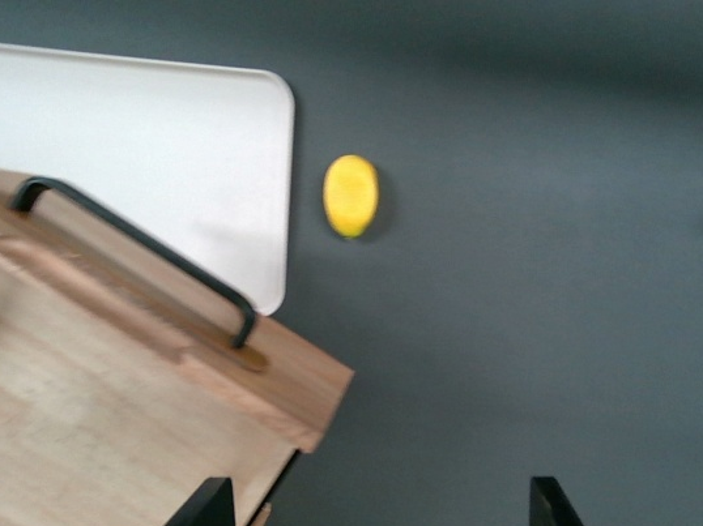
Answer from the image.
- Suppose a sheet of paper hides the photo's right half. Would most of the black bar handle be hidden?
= no
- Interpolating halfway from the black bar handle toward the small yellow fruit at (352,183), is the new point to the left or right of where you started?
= right
